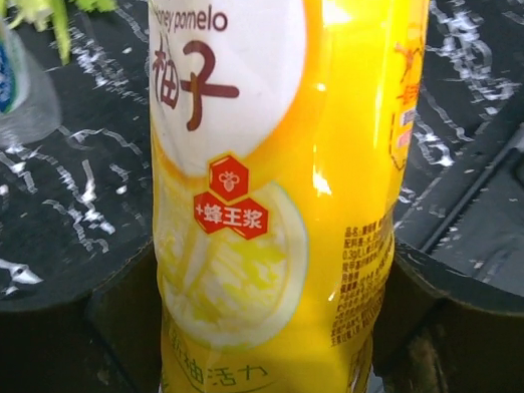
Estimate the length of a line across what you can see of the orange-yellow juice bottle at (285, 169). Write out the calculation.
Physical size ≈ 5.1 cm
Edges: (154, 169), (403, 169)
Size in pixels = 403 − 154 = 249 px
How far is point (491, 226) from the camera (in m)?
0.396
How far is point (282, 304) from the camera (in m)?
0.076
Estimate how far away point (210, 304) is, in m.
0.078
